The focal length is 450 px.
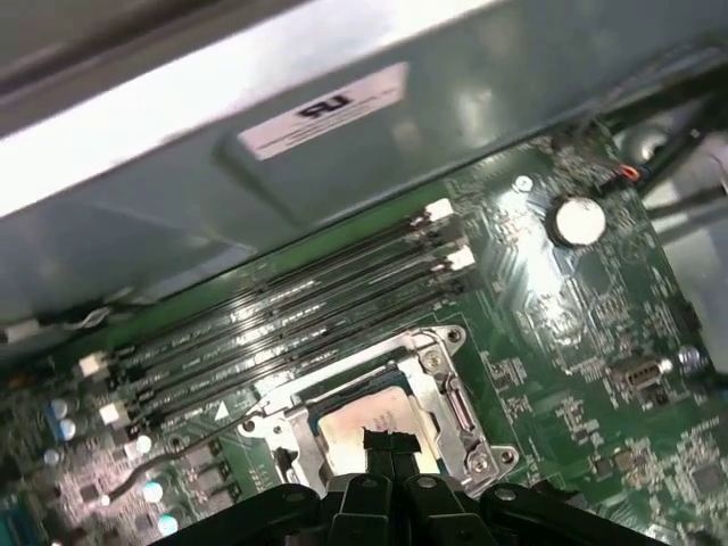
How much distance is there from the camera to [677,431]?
0.624 ft

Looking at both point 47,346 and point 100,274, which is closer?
point 100,274

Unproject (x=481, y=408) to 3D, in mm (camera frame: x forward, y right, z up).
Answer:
(191, 51, -55)

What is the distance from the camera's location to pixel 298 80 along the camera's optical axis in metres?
0.066

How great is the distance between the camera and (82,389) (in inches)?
7.55

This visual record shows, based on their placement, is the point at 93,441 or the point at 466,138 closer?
the point at 466,138

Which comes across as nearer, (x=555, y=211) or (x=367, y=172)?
(x=367, y=172)

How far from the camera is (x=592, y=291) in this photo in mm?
191

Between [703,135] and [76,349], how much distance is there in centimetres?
29.0

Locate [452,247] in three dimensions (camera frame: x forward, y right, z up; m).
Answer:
(0.182, 0.036, 0.013)

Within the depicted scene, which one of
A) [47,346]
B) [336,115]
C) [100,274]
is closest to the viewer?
[336,115]

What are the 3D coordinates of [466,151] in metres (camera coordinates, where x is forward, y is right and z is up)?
(0.178, 0.041, 0.050)

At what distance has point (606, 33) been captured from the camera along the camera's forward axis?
4.19 inches

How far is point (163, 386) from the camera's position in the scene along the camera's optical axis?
7.42 inches

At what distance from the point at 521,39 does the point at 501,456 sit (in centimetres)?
16.1

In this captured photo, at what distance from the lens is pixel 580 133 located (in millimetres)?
183

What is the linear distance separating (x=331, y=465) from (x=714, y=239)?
0.199 metres

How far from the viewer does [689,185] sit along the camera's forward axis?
20.7 centimetres

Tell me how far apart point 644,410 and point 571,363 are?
0.037m

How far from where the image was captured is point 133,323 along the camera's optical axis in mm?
190

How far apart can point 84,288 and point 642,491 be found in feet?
0.750

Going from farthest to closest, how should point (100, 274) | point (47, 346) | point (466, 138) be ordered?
point (47, 346) > point (466, 138) > point (100, 274)

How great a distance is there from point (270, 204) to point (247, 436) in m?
0.112
